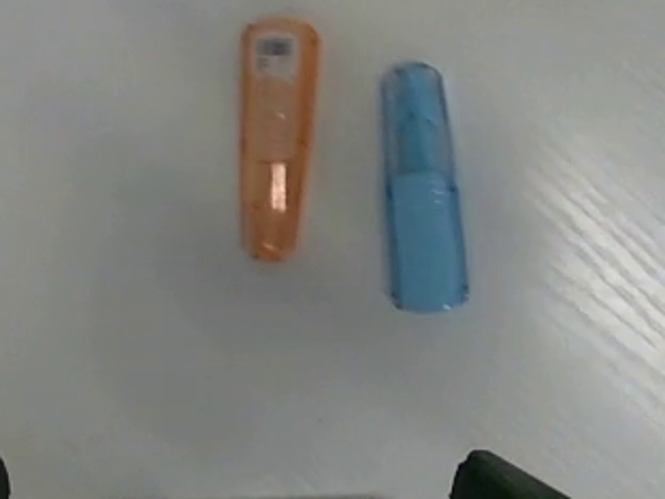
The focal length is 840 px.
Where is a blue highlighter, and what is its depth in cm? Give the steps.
Pixel: (427, 252)
Edges: (412, 62), (431, 311)
Size in pixels = √((431 − 412)² + (311 − 62)²) = 250 px
Physical size ≈ 8.5 cm
Depth = focal length × physical size / size in pixels = 840 × 8.5 / 250 = 28.6 cm
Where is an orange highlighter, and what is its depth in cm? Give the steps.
Pixel: (280, 47)
Edges: (280, 18), (280, 261)
Size in pixels = 261 − 18 = 243 px
Physical size ≈ 8.5 cm
Depth = focal length × physical size / size in pixels = 840 × 8.5 / 243 = 29.4 cm
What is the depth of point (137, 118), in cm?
32.1
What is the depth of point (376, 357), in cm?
31.2
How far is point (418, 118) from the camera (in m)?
0.284
